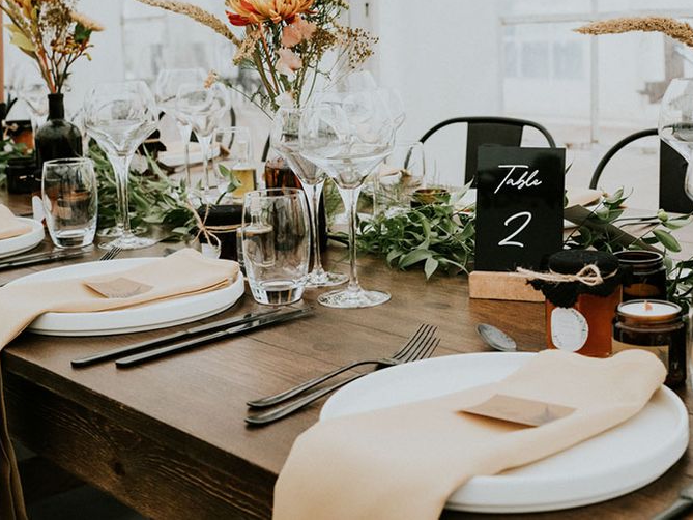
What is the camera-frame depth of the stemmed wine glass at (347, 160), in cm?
130.0
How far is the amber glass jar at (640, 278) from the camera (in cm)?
110.5
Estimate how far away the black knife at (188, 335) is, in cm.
117.7
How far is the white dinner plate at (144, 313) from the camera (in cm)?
123.2
